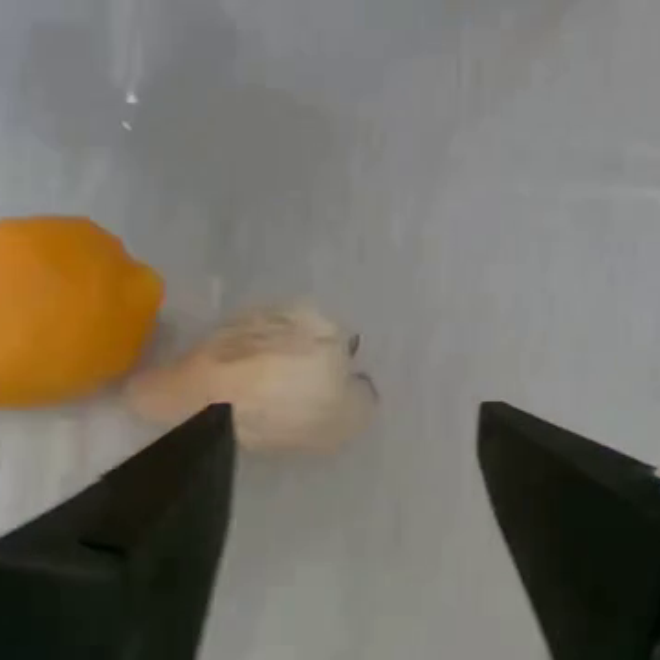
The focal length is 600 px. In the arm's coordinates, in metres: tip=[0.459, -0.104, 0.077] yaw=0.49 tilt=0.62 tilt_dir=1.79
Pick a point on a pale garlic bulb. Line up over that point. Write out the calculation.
Pale garlic bulb: at (261, 374)
Going straight down, the gripper lands at: (293, 456)
Gap right in the image ≈ -0.014 m
Gap up in the image ≈ 0.016 m
Image right, in the arm's axes = (cos(yaw), sin(yaw)) = (cos(0.49), sin(0.49)) = (0.882, 0.471)
Image up, in the arm's axes = (-sin(yaw), cos(yaw)) = (-0.471, 0.882)
Move = gap right × image right + gap up × image up = -0.014 × (0.882, 0.471) + 0.016 × (-0.471, 0.882) = (-0.020, 0.008) m
Goal = tip + move = (0.459, -0.104) + (-0.020, 0.008) = (0.439, -0.096) m
Length of the move = √((-0.020)² + 0.008²) = 0.022 m
Lined up to begin with (within 0.02 m)? 0.022 ≥ 0.02, so no
